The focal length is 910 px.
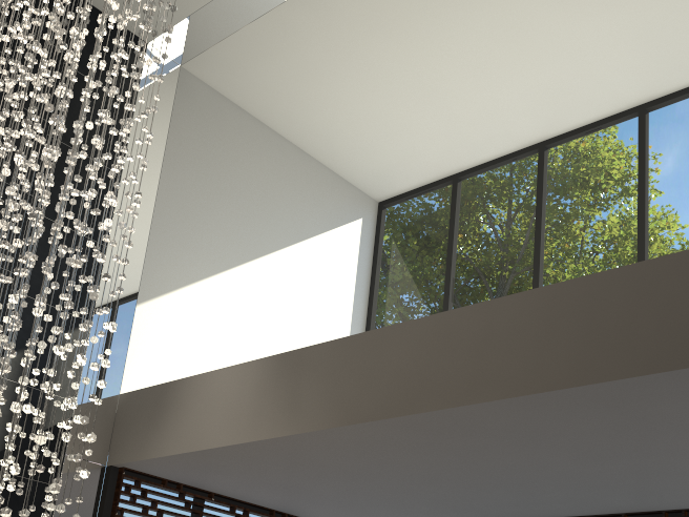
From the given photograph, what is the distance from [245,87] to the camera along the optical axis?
743cm

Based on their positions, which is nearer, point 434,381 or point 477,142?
point 434,381

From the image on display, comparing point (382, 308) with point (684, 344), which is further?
point (382, 308)

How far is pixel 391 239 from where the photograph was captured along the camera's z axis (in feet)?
27.6

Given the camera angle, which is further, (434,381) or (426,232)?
(426,232)

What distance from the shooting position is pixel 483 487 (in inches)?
211

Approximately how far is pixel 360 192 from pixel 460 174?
981mm

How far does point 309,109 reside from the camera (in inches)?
299

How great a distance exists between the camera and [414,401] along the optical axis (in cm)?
424

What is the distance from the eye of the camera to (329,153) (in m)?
8.10

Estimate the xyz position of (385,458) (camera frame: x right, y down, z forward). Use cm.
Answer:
(23, 112, 499)

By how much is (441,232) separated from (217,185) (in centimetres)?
199

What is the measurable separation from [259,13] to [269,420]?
3098 mm

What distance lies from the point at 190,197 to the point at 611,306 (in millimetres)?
4050

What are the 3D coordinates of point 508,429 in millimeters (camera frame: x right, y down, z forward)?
(791, 814, 4266)

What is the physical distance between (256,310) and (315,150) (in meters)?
1.64

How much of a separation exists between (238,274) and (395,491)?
7.57 feet

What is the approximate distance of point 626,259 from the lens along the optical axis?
6558 mm

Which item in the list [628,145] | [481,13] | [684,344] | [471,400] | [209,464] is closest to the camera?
[684,344]

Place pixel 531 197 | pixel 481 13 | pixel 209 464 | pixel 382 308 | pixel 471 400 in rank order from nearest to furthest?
1. pixel 471 400
2. pixel 209 464
3. pixel 481 13
4. pixel 531 197
5. pixel 382 308

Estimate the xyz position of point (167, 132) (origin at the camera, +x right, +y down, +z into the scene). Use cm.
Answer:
(-130, -90, 702)

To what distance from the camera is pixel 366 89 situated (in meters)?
7.28

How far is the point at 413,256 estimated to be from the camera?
8.12 metres
